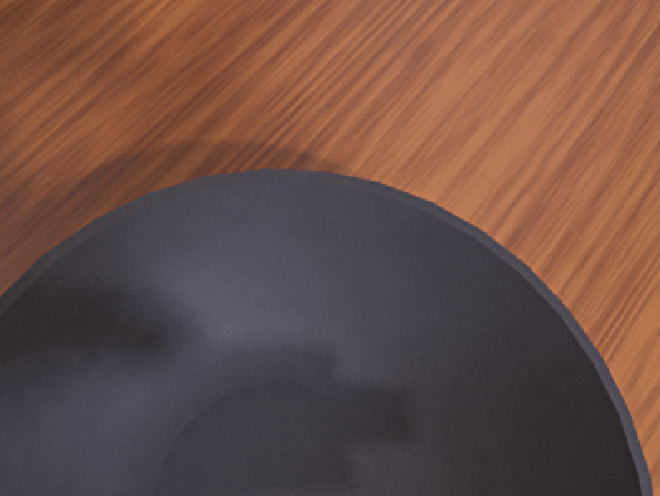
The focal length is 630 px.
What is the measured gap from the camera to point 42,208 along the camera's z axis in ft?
0.615

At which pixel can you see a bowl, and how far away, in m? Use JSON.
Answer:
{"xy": [244, 397], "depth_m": 0.176}

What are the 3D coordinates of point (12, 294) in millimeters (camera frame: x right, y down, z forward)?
(-69, 10, 132)

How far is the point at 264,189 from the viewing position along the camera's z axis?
156 mm

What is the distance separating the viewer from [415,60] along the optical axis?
0.766 feet

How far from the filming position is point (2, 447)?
136 millimetres

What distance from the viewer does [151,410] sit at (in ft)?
0.550

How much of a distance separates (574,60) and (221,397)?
18.0 centimetres

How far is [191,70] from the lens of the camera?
8.44 inches

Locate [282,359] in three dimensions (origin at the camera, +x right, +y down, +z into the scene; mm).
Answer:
(-14, 33, 181)

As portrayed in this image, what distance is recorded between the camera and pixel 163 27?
21.8 centimetres

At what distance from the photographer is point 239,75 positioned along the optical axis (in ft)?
0.713
